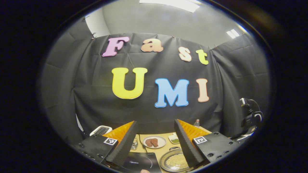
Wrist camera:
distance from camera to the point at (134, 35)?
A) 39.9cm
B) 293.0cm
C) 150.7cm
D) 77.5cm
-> D) 77.5cm
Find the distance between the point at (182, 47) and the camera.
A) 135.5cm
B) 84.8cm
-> B) 84.8cm
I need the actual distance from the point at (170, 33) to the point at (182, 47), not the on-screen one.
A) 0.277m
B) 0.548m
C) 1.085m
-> B) 0.548m
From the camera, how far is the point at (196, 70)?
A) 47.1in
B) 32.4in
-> B) 32.4in
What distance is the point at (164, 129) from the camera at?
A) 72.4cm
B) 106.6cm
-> A) 72.4cm
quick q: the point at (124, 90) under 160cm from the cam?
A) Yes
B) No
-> A) Yes
